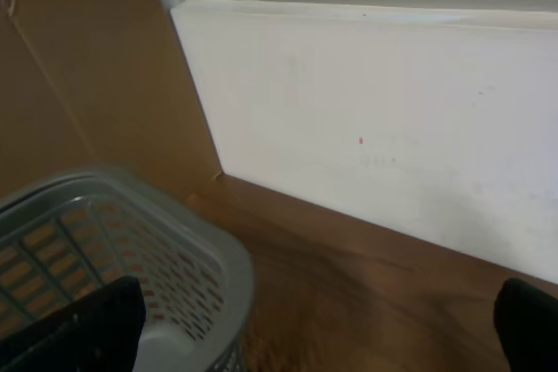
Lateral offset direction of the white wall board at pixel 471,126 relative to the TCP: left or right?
Right
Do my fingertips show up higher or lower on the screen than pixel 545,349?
Higher
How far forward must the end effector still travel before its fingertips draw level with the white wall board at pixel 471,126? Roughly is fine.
15 in
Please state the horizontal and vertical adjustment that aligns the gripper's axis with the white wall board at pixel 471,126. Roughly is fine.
8 in to the right, 3 in down
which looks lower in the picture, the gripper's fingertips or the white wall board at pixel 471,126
The gripper's fingertips
